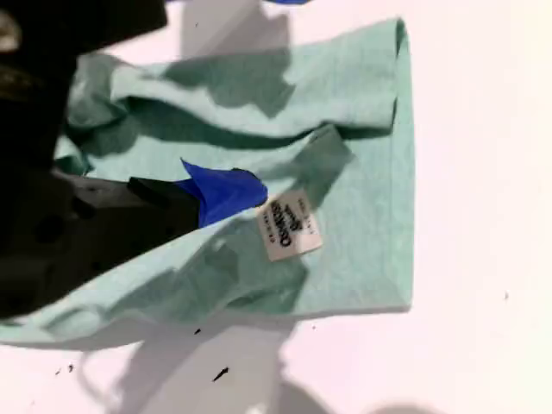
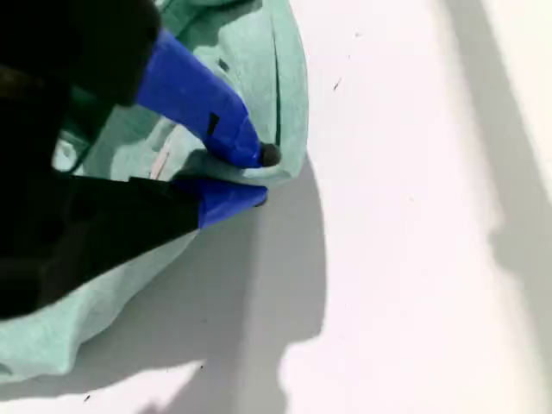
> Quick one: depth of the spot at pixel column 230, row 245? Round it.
approximately 0.16 m
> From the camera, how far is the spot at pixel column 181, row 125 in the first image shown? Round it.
approximately 0.18 m
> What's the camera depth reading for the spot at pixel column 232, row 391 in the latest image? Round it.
approximately 0.14 m
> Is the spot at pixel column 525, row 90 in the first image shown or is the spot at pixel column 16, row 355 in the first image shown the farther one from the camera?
the spot at pixel column 16, row 355 in the first image shown
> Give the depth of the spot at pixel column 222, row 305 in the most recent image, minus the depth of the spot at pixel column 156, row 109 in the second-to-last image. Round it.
-0.03 m
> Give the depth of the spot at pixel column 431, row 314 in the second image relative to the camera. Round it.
approximately 0.13 m
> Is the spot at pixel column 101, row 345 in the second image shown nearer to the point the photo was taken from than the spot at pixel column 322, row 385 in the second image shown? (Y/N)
N
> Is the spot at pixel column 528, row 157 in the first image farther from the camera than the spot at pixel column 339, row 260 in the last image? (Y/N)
N
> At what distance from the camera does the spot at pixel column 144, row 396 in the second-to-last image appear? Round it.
approximately 0.15 m
